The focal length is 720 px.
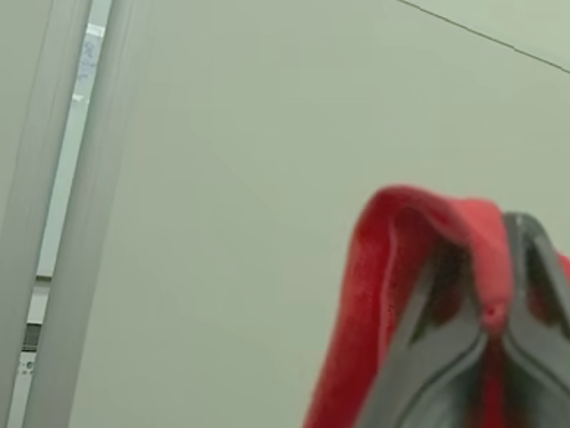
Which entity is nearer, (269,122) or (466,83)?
(269,122)

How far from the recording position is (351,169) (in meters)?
0.829

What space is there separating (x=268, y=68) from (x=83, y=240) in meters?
0.256

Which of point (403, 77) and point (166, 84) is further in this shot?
point (403, 77)

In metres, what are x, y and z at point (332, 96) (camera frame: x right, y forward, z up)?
(0.055, 0.826, 0.135)

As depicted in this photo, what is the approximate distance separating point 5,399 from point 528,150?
2.194 ft

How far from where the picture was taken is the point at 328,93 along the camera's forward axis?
2.698 feet

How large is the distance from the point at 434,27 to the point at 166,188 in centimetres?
39.6

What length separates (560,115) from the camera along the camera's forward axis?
3.203 feet

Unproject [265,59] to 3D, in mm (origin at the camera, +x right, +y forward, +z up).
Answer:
(-19, 794, 167)

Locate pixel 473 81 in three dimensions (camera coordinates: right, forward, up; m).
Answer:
(0.246, 0.915, 0.176)

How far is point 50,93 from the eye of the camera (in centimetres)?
71.1

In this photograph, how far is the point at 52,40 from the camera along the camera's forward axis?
714 mm

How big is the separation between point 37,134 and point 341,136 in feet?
1.001

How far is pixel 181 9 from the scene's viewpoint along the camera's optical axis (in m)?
0.764

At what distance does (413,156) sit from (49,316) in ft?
1.392

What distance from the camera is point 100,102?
725mm

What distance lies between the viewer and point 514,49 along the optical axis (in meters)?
0.948

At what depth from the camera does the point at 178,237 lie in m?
0.747

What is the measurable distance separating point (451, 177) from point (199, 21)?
1.137 ft

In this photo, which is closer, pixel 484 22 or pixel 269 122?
pixel 269 122
